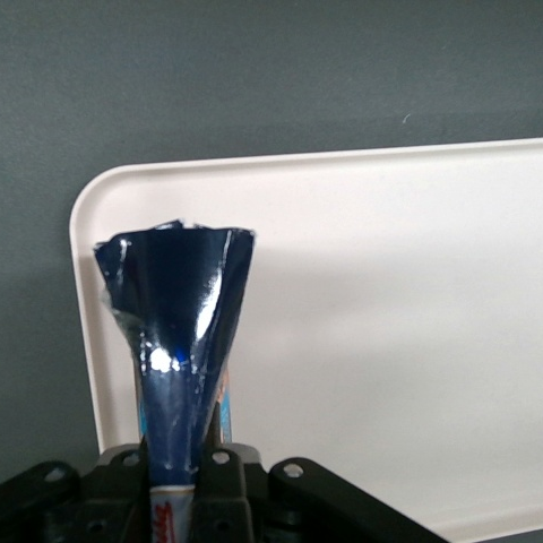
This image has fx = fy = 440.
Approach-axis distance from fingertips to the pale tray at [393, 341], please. 0.100 meters
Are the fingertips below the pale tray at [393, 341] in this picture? yes
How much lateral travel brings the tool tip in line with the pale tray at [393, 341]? 0.120 meters right
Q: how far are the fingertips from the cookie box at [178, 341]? 0.059 meters
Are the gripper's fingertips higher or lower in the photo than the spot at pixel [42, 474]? higher
